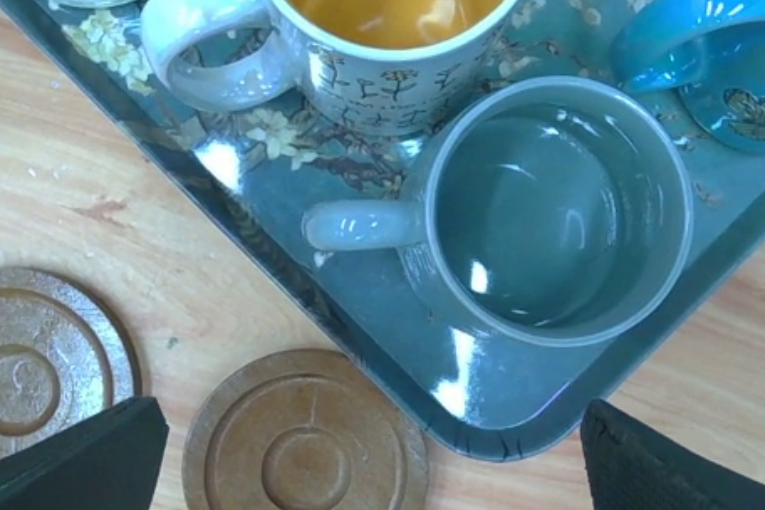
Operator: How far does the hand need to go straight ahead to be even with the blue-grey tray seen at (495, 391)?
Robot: 10.6cm.
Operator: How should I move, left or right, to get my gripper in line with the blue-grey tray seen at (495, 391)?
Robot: Should be right.
